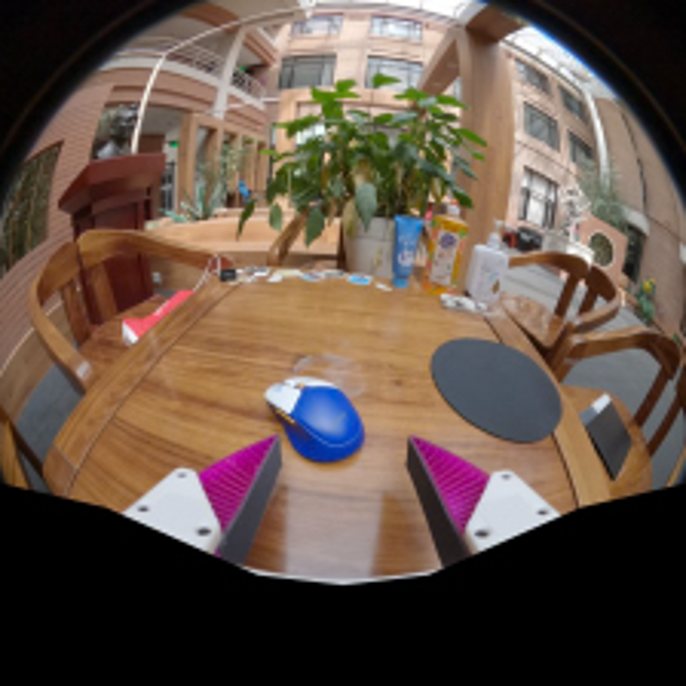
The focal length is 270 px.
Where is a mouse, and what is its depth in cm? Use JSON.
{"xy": [316, 418], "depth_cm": 21.3}
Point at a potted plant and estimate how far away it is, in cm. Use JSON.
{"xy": [350, 169], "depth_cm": 83.3}
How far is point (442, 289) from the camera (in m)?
0.560
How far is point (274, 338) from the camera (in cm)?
37.0
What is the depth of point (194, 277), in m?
1.745
